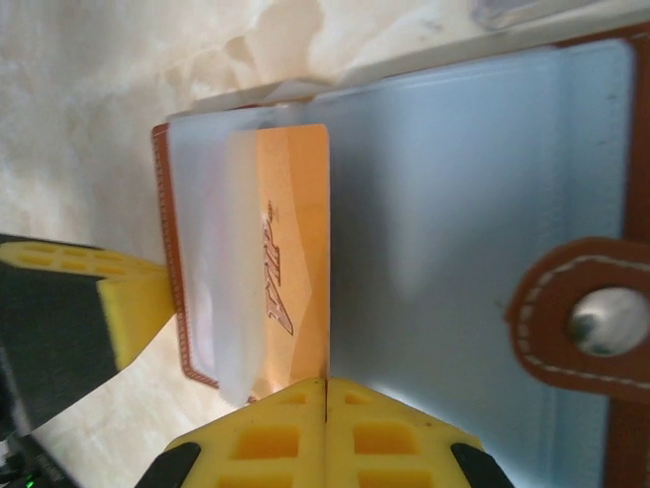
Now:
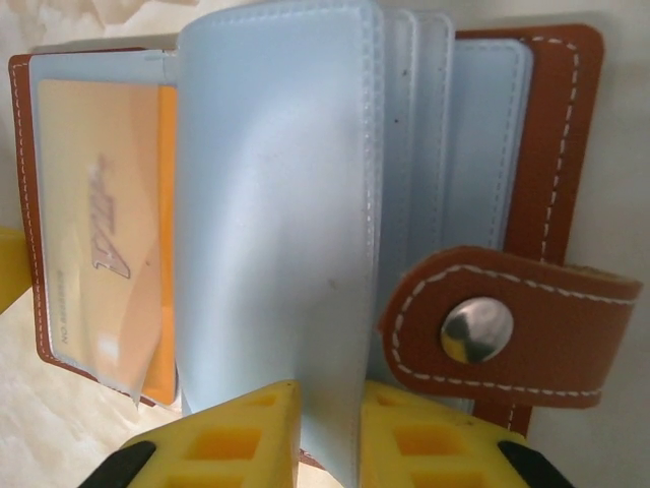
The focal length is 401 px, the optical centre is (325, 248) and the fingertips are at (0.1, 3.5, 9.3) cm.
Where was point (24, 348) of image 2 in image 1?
[168, 363]
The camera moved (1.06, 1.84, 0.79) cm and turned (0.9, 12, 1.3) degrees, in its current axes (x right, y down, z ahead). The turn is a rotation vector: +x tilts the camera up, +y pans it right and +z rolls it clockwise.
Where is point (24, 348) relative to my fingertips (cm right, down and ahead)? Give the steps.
In image 1: (168, 363)
Lens distortion: small
Corrected for the turn = (168, 363) rotated by (-0.9, -12, -1.3) degrees = (63, 389)
Parallax in y = 389 - 348 = 41 px
Pixels from centre = 389 - 248 = 141 px
Depth = (focal length · move down - pixels from centre · move ahead) / parallax = (401 · 1.84 - 141 · 0.79) / 41 = (737.84 - 111.39) / 41 = 626.45 / 41 = 15.3 cm
Right of the camera = (x - centre x) · depth / focal length = (24 - 325) · 15.3 / 401 = -11.5 cm
Down from the camera = (y - centre y) · depth / focal length = (348 - 248) · 15.3 / 401 = 3.8 cm
From the fingertips = (right, down, depth) - fingertips = (-11.5, 3.8, 15.3) - (0.1, 3.5, 9.3) = (-11.6, 0.3, 6.0) cm
Between the fingers? no
